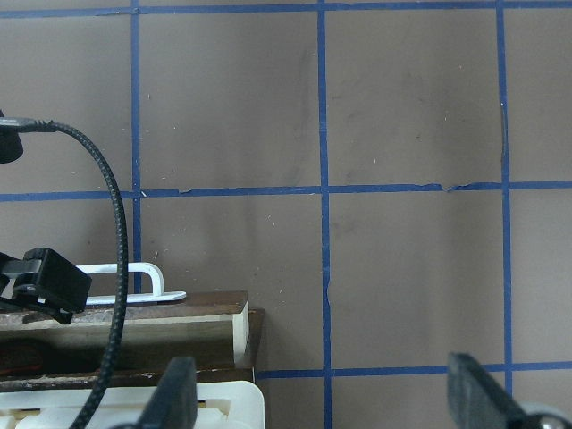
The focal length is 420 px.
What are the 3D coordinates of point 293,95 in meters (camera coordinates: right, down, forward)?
(0.008, -0.158, 0.542)

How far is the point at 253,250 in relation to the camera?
0.54 metres

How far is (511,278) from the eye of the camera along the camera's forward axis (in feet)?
1.78

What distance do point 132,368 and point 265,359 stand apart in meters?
0.18

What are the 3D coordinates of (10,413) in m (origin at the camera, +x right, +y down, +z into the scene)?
(-0.199, 0.142, 0.296)

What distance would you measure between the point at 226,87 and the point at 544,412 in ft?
1.96

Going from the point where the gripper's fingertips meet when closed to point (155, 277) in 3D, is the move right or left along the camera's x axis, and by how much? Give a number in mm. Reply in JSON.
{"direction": "left", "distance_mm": 144}

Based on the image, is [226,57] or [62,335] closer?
[62,335]

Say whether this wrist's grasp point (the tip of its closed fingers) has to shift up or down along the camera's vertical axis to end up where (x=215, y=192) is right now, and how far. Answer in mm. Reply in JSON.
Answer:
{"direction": "up", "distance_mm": 88}

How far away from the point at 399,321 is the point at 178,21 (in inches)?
19.14

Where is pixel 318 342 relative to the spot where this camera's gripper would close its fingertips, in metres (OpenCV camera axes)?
(0.029, 0.107, 0.380)

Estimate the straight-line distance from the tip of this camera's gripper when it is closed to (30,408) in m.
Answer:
0.26

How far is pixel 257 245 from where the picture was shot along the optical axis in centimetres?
54.1

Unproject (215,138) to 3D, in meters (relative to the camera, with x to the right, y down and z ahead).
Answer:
(-0.093, -0.102, 0.541)

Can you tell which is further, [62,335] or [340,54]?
[340,54]

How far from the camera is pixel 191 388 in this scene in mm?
140

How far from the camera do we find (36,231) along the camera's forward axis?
1.763 feet

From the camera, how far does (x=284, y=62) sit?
54.2cm

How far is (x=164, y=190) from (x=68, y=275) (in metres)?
0.23

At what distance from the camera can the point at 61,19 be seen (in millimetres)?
538

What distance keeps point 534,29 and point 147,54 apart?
0.51 metres

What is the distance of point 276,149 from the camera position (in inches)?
21.32

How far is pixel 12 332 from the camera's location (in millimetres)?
409

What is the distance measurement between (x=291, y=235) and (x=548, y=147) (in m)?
0.36
